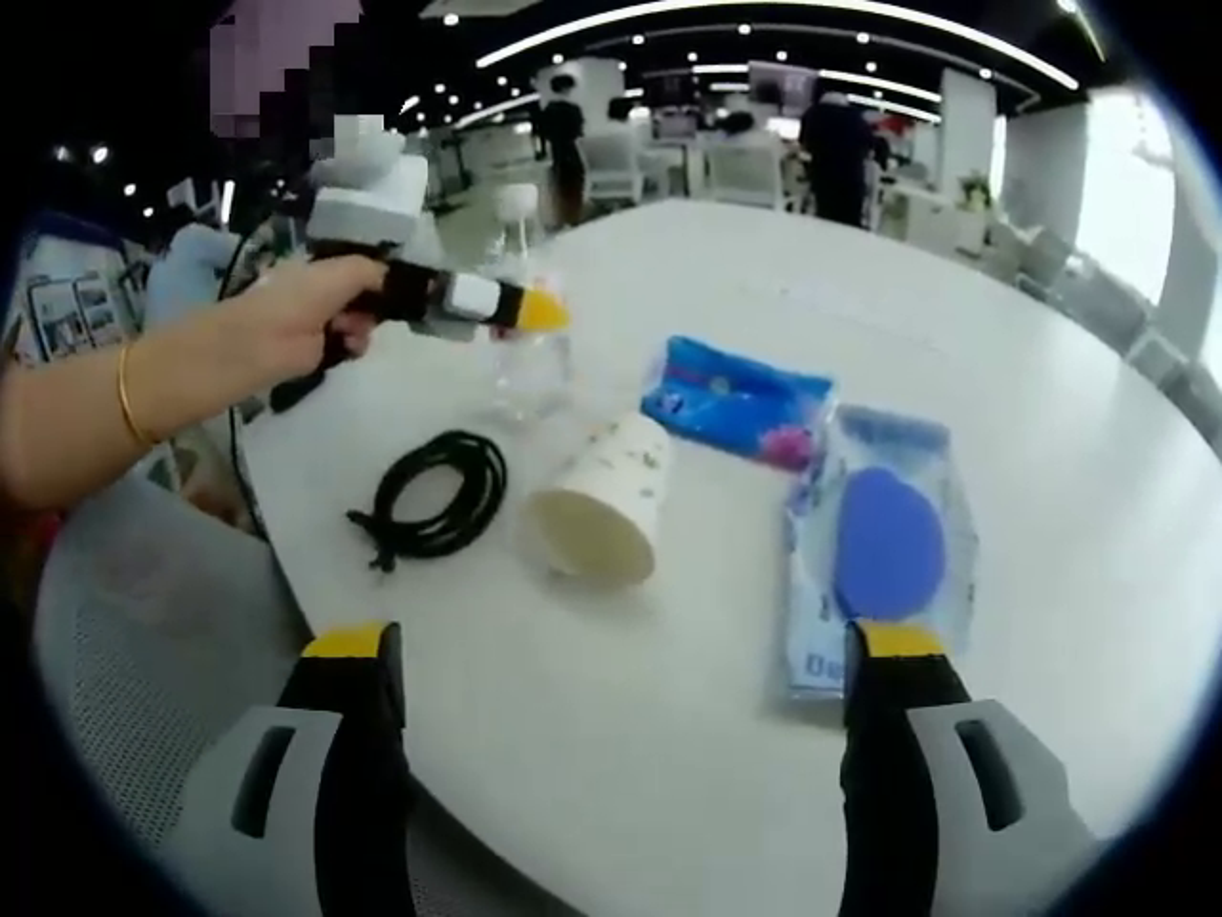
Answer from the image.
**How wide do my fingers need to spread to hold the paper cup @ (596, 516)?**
Roughly 5.2 cm

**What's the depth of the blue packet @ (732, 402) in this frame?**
Roughly 28.5 cm

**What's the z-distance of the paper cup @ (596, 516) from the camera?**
Roughly 17.6 cm

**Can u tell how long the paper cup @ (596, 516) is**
Roughly 7.8 cm

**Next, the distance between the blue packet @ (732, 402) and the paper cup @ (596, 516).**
Roughly 15.6 cm

